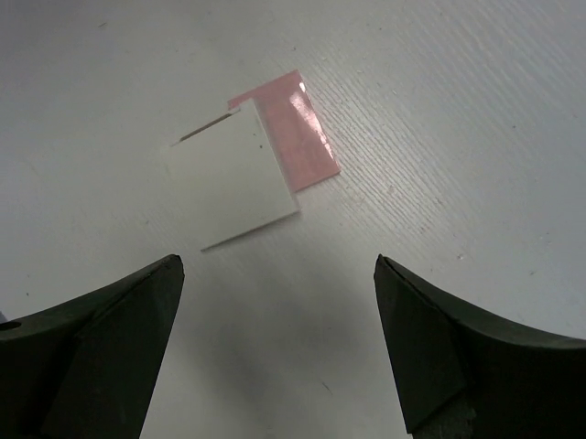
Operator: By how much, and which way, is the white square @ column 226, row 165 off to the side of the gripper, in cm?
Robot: left by 3.7
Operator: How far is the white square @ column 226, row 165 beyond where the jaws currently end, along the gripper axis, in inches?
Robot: 3.7
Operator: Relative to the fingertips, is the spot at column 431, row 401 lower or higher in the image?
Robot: lower
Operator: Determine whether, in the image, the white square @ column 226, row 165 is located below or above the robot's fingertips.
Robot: above
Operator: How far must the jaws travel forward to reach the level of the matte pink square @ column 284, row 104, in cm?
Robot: 13.0
